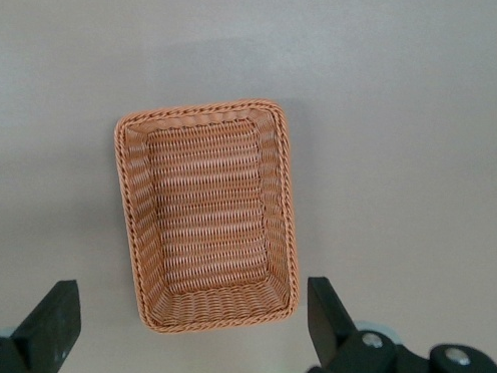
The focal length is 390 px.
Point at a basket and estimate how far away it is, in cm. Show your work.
Pixel: (208, 218)
Opposite edges: (197, 106), (222, 326)
Size in the image = sqrt((222 - 197)**2 + (326 - 106)**2) = 221 px
True size ~ 32.7 cm
Distance from the camera = focal length * true size / size in the image = 390 * 32.7 / 221 = 57.7 cm
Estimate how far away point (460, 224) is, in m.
0.631
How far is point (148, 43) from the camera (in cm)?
58.6
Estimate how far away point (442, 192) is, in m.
0.623
